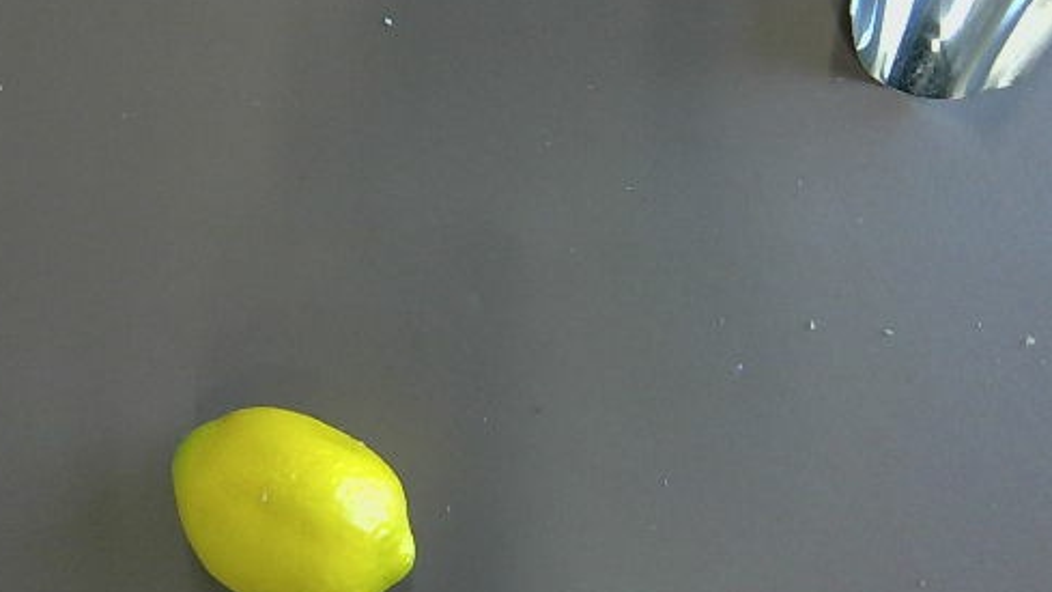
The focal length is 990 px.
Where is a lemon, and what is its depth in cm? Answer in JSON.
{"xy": [289, 509], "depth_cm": 33.0}
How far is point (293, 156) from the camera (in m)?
0.401
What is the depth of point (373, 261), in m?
0.392
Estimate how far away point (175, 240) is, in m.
0.401
